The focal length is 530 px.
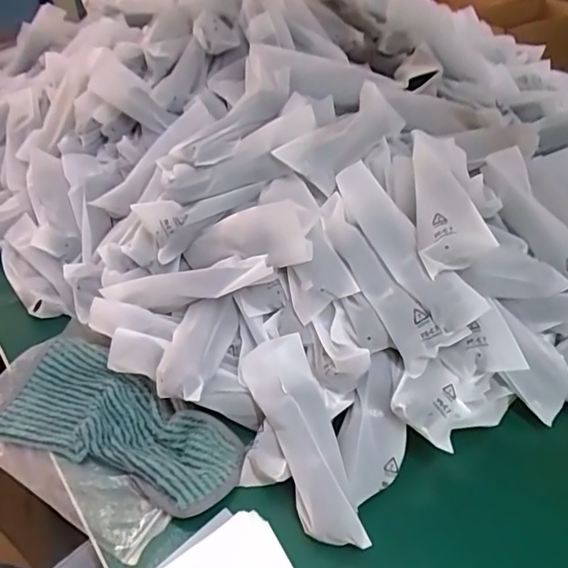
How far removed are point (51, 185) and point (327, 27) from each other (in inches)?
14.05

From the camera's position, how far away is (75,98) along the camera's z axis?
0.560 m

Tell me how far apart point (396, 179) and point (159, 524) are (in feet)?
1.080

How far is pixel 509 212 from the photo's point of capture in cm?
50.3

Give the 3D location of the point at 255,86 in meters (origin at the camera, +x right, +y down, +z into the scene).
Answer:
(-0.028, -0.192, 0.522)

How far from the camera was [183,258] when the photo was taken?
1.602ft

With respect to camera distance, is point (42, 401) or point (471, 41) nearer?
point (42, 401)

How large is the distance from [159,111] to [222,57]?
96mm

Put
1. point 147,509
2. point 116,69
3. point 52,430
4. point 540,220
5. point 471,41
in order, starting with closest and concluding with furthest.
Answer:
1. point 147,509
2. point 52,430
3. point 540,220
4. point 116,69
5. point 471,41

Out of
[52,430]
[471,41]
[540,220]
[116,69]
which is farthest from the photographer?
[471,41]

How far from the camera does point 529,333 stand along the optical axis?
0.436 m

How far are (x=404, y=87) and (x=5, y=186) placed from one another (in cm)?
45.0

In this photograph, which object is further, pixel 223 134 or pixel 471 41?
pixel 471 41

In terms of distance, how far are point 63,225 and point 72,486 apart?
27.3 cm

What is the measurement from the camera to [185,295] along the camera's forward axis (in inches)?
17.29

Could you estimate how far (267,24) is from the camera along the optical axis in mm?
560

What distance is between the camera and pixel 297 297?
0.427 meters

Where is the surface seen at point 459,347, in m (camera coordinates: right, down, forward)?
(0.129, 0.046, 0.392)

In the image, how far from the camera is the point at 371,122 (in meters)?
0.484

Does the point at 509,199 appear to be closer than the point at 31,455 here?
No

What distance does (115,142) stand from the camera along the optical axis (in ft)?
1.912

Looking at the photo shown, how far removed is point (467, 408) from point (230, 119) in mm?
328

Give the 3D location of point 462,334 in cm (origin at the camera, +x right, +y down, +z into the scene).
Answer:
(12.9, 3.7, 38.9)
